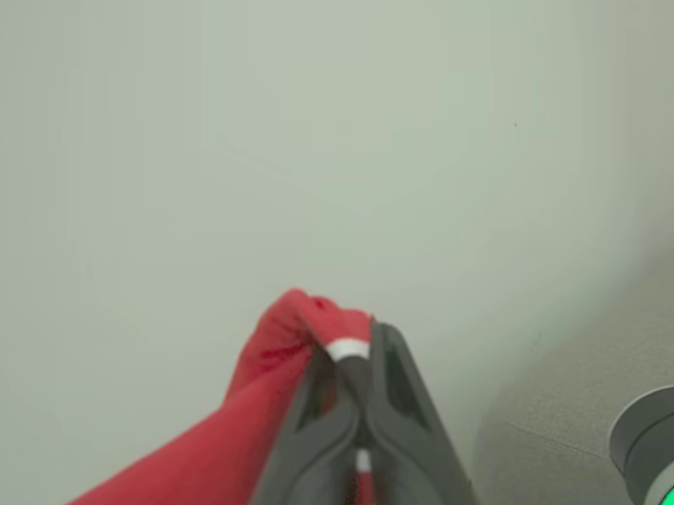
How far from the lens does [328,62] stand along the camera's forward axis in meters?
0.800

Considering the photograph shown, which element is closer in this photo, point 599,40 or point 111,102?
point 111,102

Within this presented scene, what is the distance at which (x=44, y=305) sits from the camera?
658 mm

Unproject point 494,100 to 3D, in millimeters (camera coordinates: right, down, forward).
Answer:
(255, -244, 945)

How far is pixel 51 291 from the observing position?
66.2 cm

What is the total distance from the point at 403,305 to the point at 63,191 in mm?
484

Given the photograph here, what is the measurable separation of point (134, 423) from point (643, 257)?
1.028 m

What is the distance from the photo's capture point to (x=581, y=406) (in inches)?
23.99

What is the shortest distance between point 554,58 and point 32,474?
0.979m

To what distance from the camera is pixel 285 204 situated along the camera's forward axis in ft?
2.589

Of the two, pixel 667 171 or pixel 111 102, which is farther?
pixel 667 171

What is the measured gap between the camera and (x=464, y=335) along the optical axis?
957 mm

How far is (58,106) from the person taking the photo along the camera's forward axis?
0.653 meters

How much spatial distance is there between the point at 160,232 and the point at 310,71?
28.5 centimetres

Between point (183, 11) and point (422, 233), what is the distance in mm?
439

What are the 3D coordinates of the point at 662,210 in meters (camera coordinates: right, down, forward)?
(0.696, -0.091, 1.215)

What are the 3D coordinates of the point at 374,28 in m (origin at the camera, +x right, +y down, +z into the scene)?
(0.054, -0.307, 0.827)

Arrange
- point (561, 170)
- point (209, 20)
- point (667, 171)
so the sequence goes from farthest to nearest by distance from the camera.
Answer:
point (667, 171) → point (561, 170) → point (209, 20)

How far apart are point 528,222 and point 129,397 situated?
69.4 centimetres

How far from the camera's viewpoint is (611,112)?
1.094 m

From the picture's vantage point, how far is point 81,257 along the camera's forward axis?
2.212 feet

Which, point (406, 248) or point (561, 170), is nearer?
point (406, 248)

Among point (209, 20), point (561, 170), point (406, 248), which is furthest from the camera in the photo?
point (561, 170)
